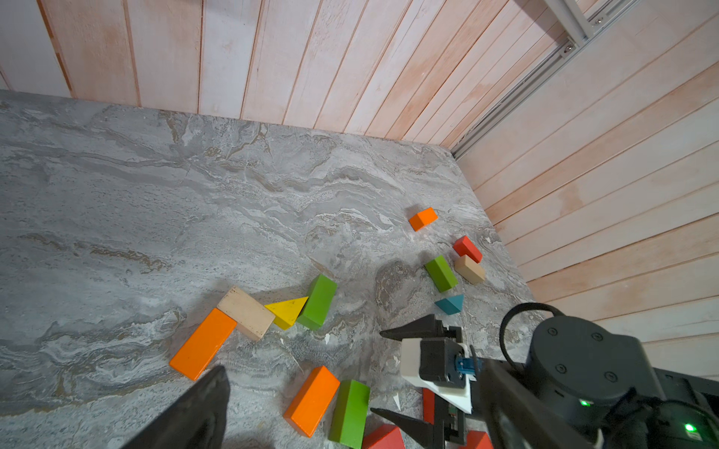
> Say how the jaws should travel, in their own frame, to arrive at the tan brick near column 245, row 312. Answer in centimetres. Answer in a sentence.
Move the gripper 12 cm left, 12 cm down and 15 cm forward.
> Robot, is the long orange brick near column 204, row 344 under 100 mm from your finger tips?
No
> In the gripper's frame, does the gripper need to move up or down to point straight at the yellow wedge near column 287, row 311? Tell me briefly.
Shift down.
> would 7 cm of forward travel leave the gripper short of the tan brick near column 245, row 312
Yes
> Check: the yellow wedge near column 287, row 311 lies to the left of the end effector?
Yes
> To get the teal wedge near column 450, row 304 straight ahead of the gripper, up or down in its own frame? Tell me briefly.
It's down in the gripper's frame.
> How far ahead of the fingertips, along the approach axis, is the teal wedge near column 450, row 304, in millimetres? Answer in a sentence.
Only counting the approach direction, the teal wedge near column 450, row 304 is forward of the fingertip plane by 284 mm.
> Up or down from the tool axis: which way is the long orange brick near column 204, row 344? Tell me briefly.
Go down.
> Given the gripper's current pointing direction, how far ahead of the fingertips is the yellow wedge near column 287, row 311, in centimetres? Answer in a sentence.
Projected onto the approach axis, the distance from the fingertips to the yellow wedge near column 287, row 311 comes to 17 cm.
